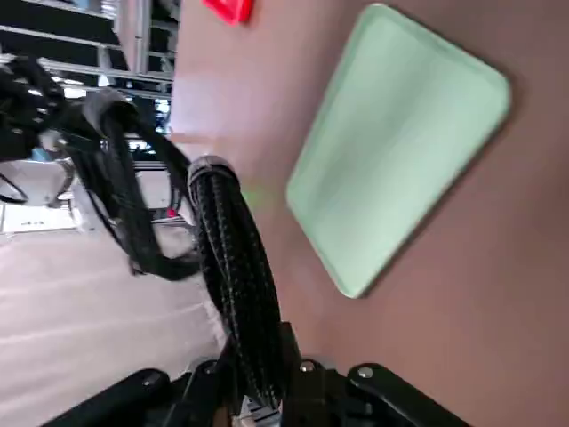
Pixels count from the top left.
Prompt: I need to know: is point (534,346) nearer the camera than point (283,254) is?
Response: Yes.

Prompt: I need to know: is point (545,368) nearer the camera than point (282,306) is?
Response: Yes.

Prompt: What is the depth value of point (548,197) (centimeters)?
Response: Roughly 32.3 cm.

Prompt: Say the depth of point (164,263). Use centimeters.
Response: It's roughly 30.5 cm from the lens.

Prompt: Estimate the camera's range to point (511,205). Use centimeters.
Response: I'd estimate 35.1 cm.

